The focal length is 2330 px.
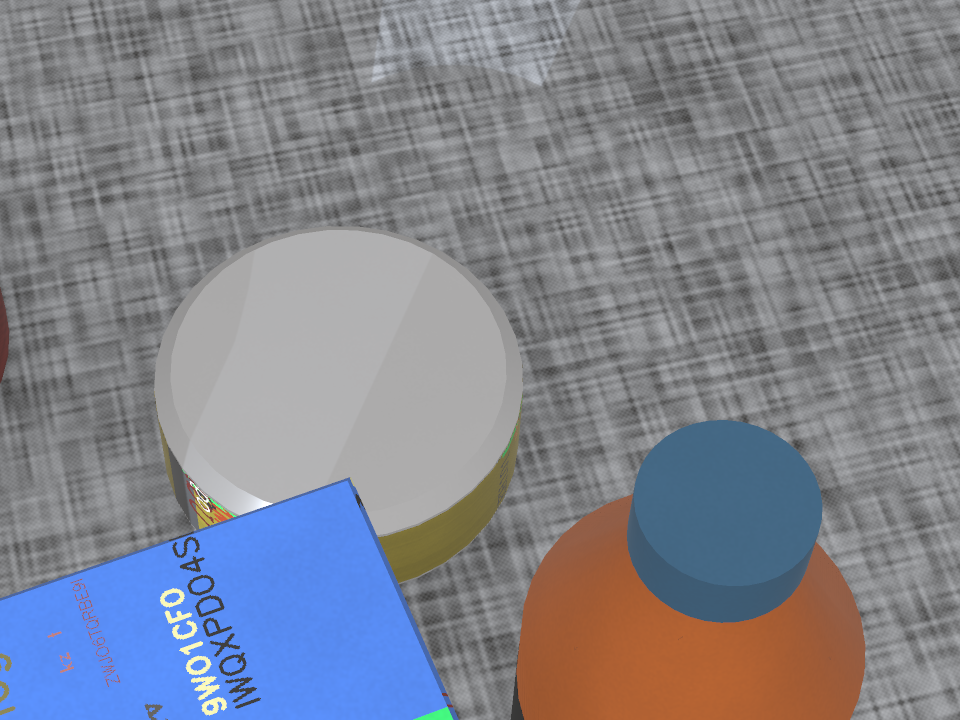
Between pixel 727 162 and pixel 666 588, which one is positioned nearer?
pixel 666 588

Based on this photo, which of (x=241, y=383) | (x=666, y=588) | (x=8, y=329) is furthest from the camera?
(x=8, y=329)

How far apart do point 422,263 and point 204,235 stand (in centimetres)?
7.3

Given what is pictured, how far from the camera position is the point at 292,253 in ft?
1.809

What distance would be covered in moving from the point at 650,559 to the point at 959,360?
0.236 meters

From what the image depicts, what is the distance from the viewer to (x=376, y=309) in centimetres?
54.4

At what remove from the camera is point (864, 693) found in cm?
53.4

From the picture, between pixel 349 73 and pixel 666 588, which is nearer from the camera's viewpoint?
pixel 666 588

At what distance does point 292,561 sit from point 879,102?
35.5 cm

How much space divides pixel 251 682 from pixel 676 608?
9.4 cm

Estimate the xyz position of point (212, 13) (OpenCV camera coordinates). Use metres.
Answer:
(-0.073, -0.094, 0.635)

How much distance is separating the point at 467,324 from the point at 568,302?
0.053 meters

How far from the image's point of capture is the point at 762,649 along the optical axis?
1.256ft

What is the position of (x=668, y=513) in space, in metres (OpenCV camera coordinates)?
(0.030, 0.024, 0.368)

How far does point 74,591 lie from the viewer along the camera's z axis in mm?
307

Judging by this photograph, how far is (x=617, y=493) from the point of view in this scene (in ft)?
1.837

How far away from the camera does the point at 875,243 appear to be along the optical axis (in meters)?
0.602

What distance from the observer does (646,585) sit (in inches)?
14.79

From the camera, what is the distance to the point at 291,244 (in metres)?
0.553

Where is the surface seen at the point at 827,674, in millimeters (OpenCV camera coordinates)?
(59, 53, 397)

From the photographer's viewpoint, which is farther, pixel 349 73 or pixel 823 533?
pixel 349 73

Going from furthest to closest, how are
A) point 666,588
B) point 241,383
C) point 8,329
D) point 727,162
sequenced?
point 727,162 → point 8,329 → point 241,383 → point 666,588

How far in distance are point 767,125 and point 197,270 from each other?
156mm
